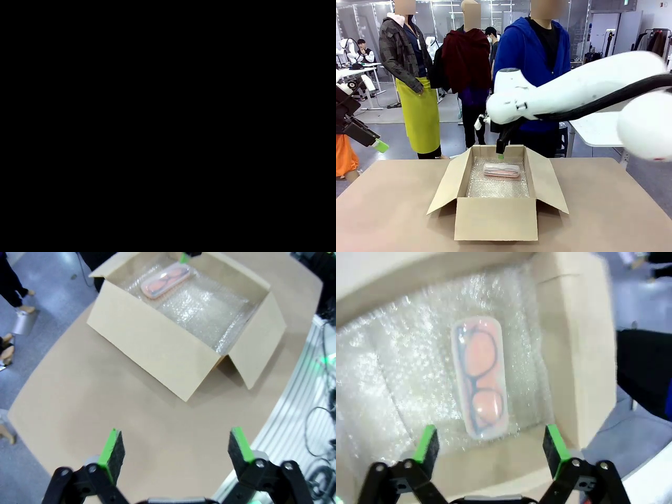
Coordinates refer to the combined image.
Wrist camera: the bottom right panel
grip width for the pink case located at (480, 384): 2.3 inches
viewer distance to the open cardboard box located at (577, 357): 7.2 inches
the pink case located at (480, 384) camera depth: 9.2 inches
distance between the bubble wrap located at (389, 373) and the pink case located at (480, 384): 4.9 inches
